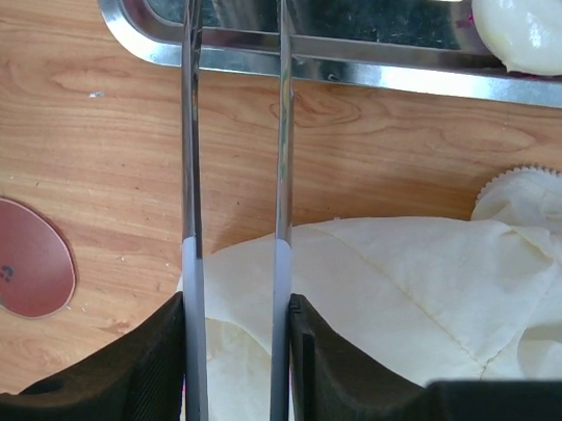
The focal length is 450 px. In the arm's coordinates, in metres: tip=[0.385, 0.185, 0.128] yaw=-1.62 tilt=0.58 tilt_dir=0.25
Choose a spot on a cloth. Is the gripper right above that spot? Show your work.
Cloth: pixel (546, 290)
Spot straight below the gripper: (270, 251)
Gap right in the image: about 0.109 m
Gap up in the image: about -0.003 m
Image right, in the arm's axes = (cos(yaw), sin(yaw)) = (cos(-1.62), sin(-1.62)) = (-0.049, -0.999)
Image up, in the arm's axes = (-sin(yaw), cos(yaw)) = (0.999, -0.049)
Move = gap right * image right + gap up * image up = 0.109 * (-0.049, -0.999) + (-0.003) * (0.999, -0.049) = (-0.008, -0.109) m
New position = tip + move = (0.385, 0.185) + (-0.008, -0.109) = (0.377, 0.076) m
Length of the move = sqrt((-0.008)^2 + (-0.109)^2) = 0.109 m
Lined up (within 0.02 m)? 0.109 >= 0.02, so no
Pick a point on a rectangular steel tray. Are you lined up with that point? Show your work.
Rectangular steel tray: pixel (387, 44)
Spot straight below the gripper: (270, 251)
Gap right in the image: about 0.048 m
Gap up in the image: about 0.091 m
Image right, in the arm's axes = (cos(yaw), sin(yaw)) = (cos(-1.62), sin(-1.62)) = (-0.049, -0.999)
Image up, in the arm's axes = (-sin(yaw), cos(yaw)) = (0.999, -0.049)
Move = gap right * image right + gap up * image up = 0.048 * (-0.049, -0.999) + 0.091 * (0.999, -0.049) = (0.089, -0.052) m
New position = tip + move = (0.385, 0.185) + (0.089, -0.052) = (0.474, 0.133) m
Length of the move = sqrt(0.089^2 + (-0.052)^2) = 0.103 m
Lined up (within 0.02 m)? 0.103 >= 0.02, so no
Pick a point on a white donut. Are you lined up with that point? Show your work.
White donut: pixel (550, 36)
Spot straight below the gripper: (270, 251)
Gap right in the image: about 0.108 m
Gap up in the image: about 0.090 m
Image right, in the arm's axes = (cos(yaw), sin(yaw)) = (cos(-1.62), sin(-1.62)) = (-0.049, -0.999)
Image up, in the arm's axes = (-sin(yaw), cos(yaw)) = (0.999, -0.049)
Move = gap right * image right + gap up * image up = 0.108 * (-0.049, -0.999) + 0.090 * (0.999, -0.049) = (0.085, -0.112) m
New position = tip + move = (0.385, 0.185) + (0.085, -0.112) = (0.470, 0.073) m
Length of the move = sqrt(0.085^2 + (-0.112)^2) = 0.141 m
Lined up (within 0.02 m)? 0.141 >= 0.02, so no
